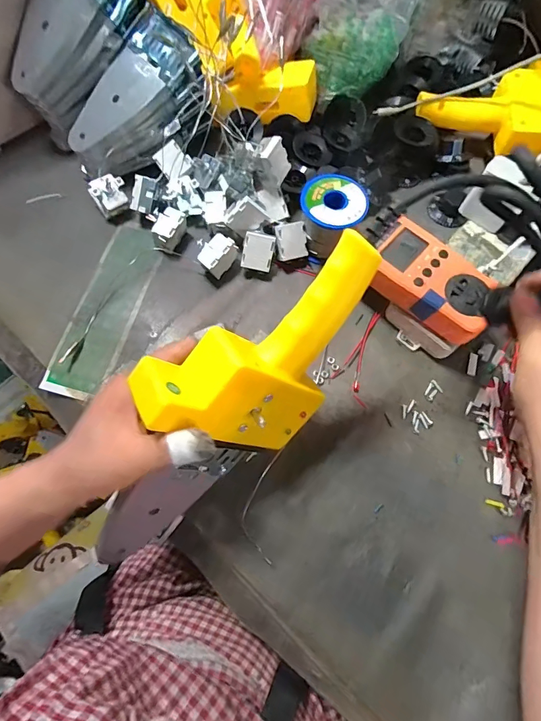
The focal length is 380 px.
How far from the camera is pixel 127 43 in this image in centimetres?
39.0

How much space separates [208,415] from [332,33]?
1.502 ft

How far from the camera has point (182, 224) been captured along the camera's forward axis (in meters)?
0.398

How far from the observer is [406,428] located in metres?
0.362

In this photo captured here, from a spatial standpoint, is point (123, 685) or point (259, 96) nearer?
point (123, 685)

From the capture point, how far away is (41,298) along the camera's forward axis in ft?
1.264

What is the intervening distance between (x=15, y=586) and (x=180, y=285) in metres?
0.472

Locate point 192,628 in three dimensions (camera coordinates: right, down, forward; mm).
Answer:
(-72, 247, 352)

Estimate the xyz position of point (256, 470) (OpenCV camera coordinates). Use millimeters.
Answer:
(-13, 97, 336)

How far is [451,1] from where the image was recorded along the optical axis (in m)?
0.470

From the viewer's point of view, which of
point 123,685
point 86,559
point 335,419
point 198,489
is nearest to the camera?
point 123,685

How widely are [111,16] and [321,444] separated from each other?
18.39 inches

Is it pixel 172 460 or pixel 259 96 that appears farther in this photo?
pixel 259 96

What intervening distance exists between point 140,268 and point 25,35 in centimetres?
25.8

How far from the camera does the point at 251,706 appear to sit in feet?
0.996

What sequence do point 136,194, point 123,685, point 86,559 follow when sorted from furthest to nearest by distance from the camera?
1. point 86,559
2. point 136,194
3. point 123,685

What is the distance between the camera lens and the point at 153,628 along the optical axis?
346 millimetres

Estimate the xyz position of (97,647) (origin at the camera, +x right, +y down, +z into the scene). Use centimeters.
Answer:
(-11.6, 19.2, 25.6)

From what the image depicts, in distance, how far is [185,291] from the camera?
40.6 centimetres

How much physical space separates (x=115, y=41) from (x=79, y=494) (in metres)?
0.443

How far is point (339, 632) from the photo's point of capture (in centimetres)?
30.3

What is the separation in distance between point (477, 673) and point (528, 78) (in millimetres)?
602

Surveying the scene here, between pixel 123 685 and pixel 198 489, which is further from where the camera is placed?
pixel 198 489
